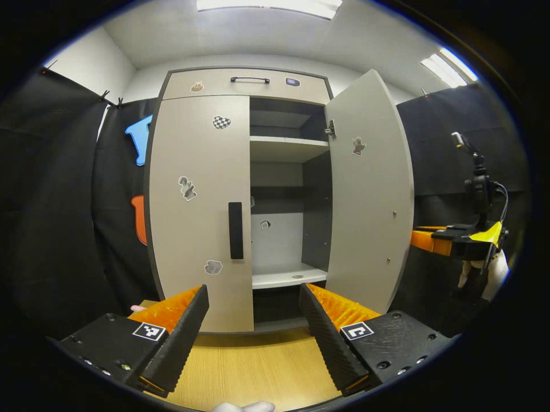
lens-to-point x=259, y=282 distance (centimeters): 50.7
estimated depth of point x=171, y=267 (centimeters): 40.4
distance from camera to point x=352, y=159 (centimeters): 44.0
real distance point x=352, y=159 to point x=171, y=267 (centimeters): 57.7
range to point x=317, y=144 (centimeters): 51.7
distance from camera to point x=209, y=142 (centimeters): 42.4
